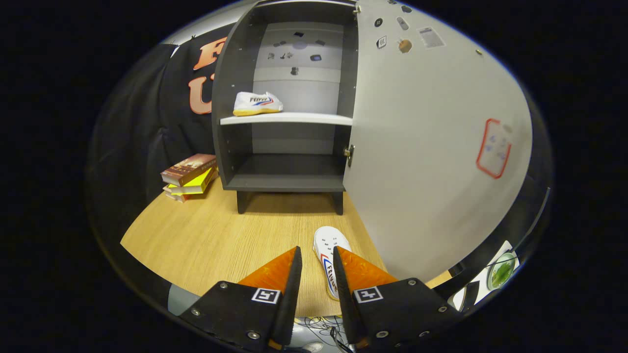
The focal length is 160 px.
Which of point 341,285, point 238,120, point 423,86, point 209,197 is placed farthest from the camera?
point 209,197

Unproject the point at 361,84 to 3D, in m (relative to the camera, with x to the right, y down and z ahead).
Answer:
(0.096, -0.250, 0.281)

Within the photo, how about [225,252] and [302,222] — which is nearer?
[225,252]

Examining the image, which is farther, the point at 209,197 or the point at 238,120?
the point at 209,197

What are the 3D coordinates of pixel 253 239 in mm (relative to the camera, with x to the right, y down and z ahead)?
(-171, 171, 379)

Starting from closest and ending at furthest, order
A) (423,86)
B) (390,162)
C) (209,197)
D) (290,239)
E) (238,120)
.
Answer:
(423,86)
(390,162)
(238,120)
(290,239)
(209,197)

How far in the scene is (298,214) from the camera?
0.489 meters

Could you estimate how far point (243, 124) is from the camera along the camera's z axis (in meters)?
0.471

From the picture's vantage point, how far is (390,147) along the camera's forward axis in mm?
229

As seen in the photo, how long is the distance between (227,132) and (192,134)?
1.991 ft

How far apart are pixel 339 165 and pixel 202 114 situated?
791 millimetres

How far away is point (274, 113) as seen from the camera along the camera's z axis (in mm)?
438

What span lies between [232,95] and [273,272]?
47.6cm

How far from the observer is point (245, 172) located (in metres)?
0.465

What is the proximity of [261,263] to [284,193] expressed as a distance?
0.318 metres

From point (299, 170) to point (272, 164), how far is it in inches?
4.12

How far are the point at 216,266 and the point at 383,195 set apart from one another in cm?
41.2

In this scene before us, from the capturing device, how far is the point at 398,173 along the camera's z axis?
0.216 meters

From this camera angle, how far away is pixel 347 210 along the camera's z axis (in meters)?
0.527

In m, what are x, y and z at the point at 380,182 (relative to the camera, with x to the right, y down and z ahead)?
(0.108, -0.001, 0.264)

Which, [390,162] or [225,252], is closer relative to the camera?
[390,162]

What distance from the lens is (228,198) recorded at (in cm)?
51.7

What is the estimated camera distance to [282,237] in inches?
15.68
